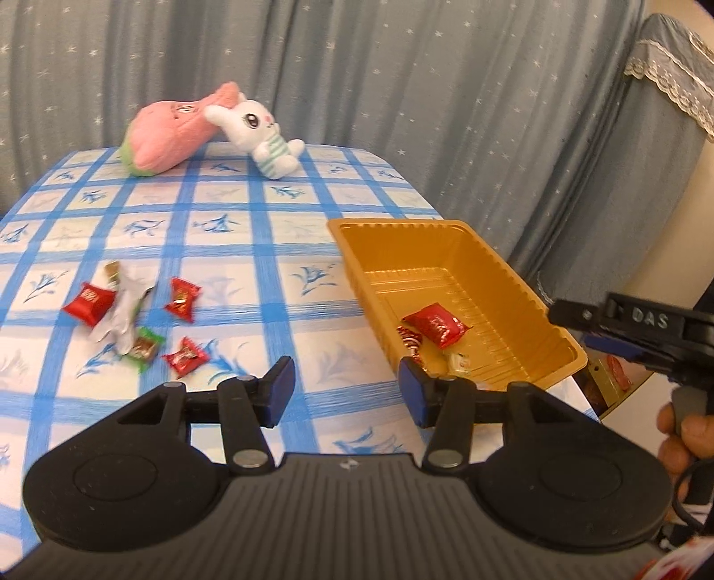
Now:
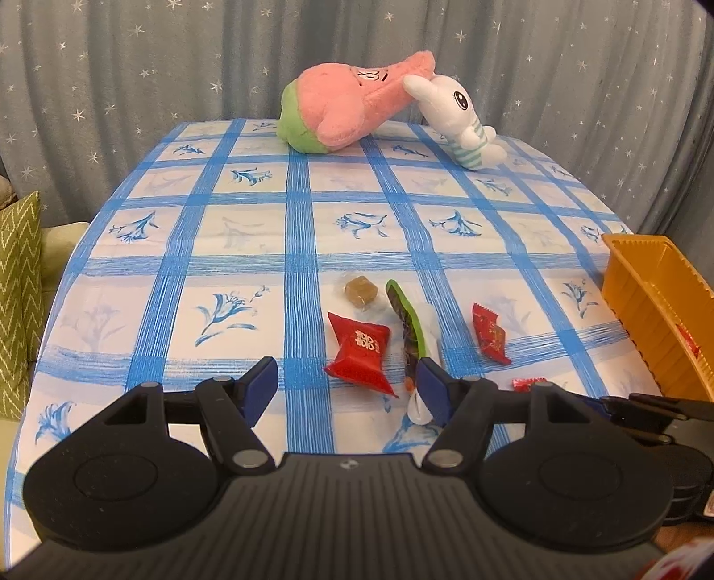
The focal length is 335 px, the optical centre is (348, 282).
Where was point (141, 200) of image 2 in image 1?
[24, 215]
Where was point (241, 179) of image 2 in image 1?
[86, 198]
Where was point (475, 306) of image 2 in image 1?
[176, 280]
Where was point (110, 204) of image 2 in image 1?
[6, 217]
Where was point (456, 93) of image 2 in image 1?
[248, 114]
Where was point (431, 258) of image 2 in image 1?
[177, 250]
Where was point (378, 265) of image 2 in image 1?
[138, 255]
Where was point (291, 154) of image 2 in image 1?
[129, 177]
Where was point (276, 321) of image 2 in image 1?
[65, 289]
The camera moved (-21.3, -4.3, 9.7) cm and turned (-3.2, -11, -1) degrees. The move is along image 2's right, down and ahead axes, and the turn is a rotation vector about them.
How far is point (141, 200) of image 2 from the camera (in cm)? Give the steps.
Same point in image 1: (24, 215)
Lens distortion: too large to triangulate
Depth ≈ 33.7 cm
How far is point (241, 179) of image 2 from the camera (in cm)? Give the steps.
Same point in image 1: (86, 198)
Lens distortion: too large to triangulate
Depth ≈ 38.4 cm
